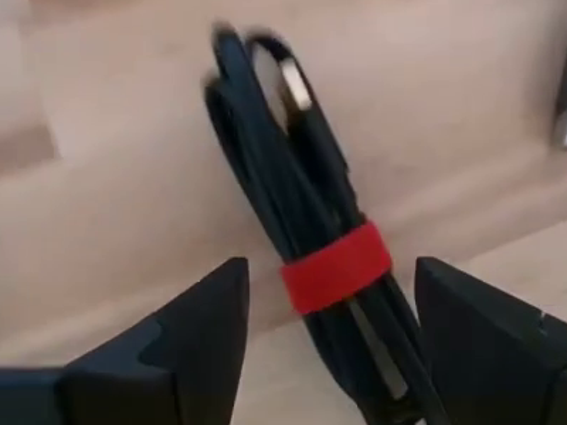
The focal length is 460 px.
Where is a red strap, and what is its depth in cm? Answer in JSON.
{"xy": [332, 268], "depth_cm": 11.9}
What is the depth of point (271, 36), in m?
0.137
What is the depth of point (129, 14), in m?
0.150
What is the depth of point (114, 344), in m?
0.065
